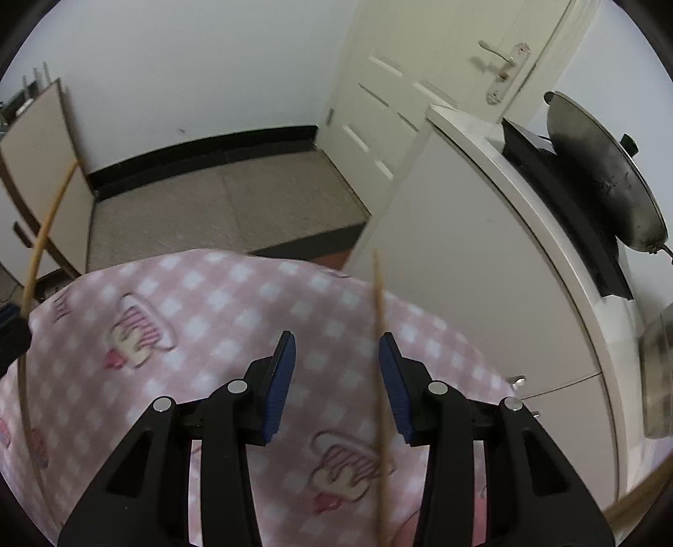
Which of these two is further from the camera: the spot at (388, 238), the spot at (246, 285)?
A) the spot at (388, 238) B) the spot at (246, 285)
A

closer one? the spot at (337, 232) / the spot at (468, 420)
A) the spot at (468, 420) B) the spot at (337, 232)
A

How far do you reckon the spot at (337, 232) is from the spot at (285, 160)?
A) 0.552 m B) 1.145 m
A

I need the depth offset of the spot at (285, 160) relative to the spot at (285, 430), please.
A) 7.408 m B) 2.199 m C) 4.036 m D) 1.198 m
D

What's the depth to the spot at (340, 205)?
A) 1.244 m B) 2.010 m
A

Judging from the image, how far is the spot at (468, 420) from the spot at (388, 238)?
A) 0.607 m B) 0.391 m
B

